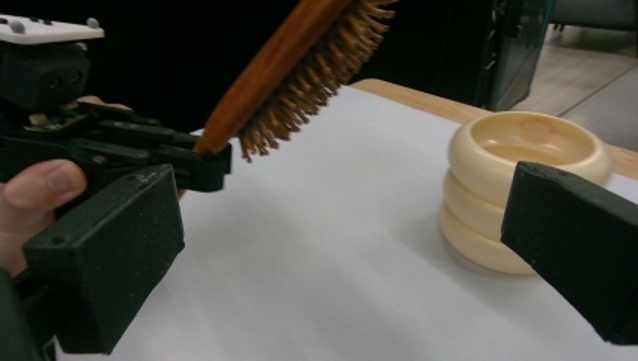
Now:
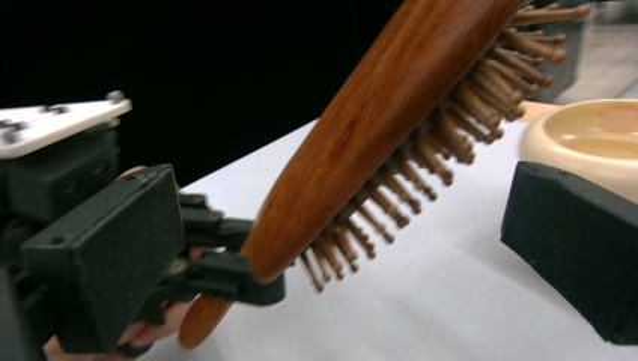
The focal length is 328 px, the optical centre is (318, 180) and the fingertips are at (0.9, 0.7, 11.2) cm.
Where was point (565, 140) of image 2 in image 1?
[488, 145]
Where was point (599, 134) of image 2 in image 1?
[519, 142]
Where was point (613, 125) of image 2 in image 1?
[530, 136]
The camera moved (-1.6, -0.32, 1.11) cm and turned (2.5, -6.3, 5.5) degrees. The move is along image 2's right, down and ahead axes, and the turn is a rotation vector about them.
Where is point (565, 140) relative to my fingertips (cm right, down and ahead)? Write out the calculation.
Match in image 1: (488, 145)
Lens distortion: small
Corrected for the turn = (488, 145) rotated by (-2.5, 6.3, -5.5) degrees = (532, 139)
Parallax in x = 532 - 565 = -33 px
Pixels from centre = 532 - 318 = 214 px
Depth = (focal length * move right - pixels from centre * move ahead) / parallax = (328 * (-1.6) - 214 * 1.11) / (-33) = (-524.8 - 237.54) / (-33) = -762.34 / (-33) = 23.1 cm
Right of the camera = (x - centre x) * depth / focal length = (565 - 318) * 23.1 / 328 = 17.4 cm
Down from the camera = (y - centre y) * depth / focal length = (140 - 180) * 23.1 / 328 = -2.8 cm
Offset = (right, down, depth) - fingertips = (17.4, -2.8, 23.1) - (0.9, 0.7, 11.2) = (16.5, -3.5, 11.9) cm
Between the fingers? no
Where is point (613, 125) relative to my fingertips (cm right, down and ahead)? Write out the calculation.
Match in image 1: (530, 136)
Lens distortion: small
Corrected for the turn = (530, 136) rotated by (-2.5, 6.3, -5.5) degrees = (578, 124)
Parallax in x = 578 - 613 = -35 px
Pixels from centre = 578 - 318 = 260 px
Depth = (focal length * move right - pixels from centre * move ahead) / parallax = (328 * (-1.6) - 260 * 1.11) / (-35) = (-524.8 - 288.6) / (-35) = -813.4 / (-35) = 23.2 cm
Right of the camera = (x - centre x) * depth / focal length = (613 - 318) * 23.2 / 328 = 20.9 cm
Down from the camera = (y - centre y) * depth / focal length = (125 - 180) * 23.2 / 328 = -3.9 cm
Offset = (right, down, depth) - fingertips = (20.9, -3.9, 23.2) - (0.9, 0.7, 11.2) = (20.0, -4.6, 12.0) cm
Between the fingers? no
